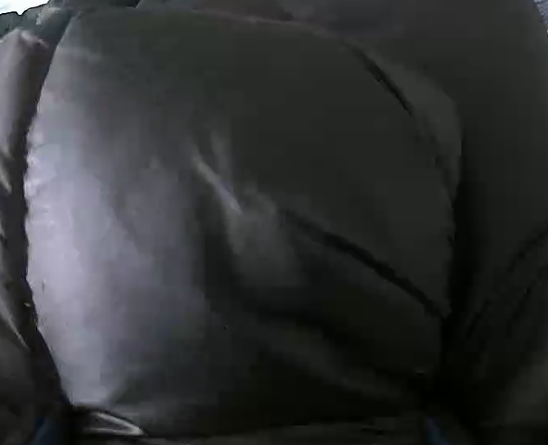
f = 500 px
From where the picture was taken, pixel [6, 159] is about 9.2 cm away.
Pixel [165, 61] lies at a distance from pixel [10, 60] of about 3.9 cm.
Depth-wise, pixel [503, 41] exceeds pixel [10, 60] by 3.8 cm.
The photo places pixel [347, 309] at a depth of 8.5 cm.
The distance from the camera to pixel [66, 267] is 8.7 cm.
The estimated depth of pixel [390, 185] from the camera is 9.1 cm.
The range from the camera to pixel [165, 61] is 9.0 cm.
